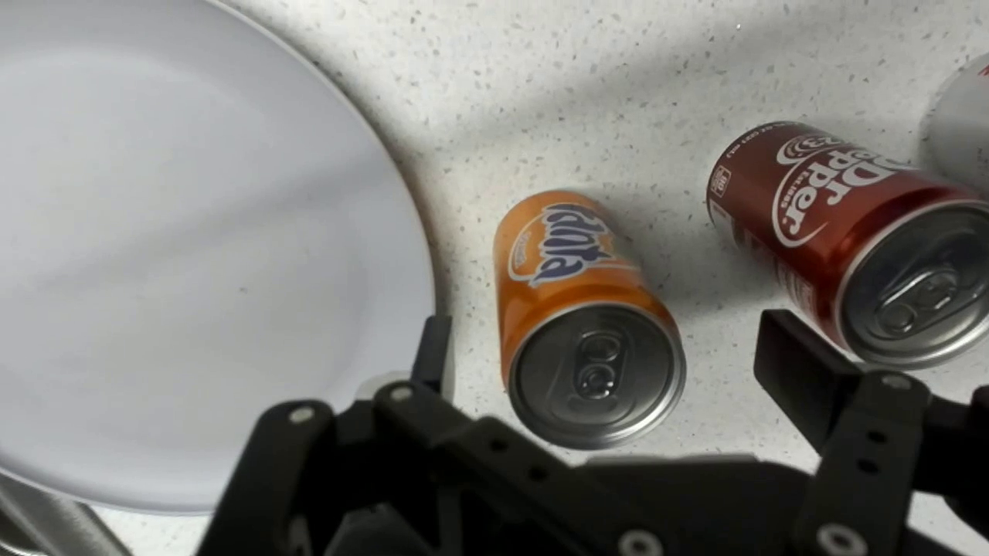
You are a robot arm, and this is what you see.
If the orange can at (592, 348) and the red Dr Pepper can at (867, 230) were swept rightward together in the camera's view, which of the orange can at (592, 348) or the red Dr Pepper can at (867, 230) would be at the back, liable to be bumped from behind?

The orange can.

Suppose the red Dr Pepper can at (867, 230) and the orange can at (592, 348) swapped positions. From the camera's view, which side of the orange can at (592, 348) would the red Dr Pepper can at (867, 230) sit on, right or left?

Left.

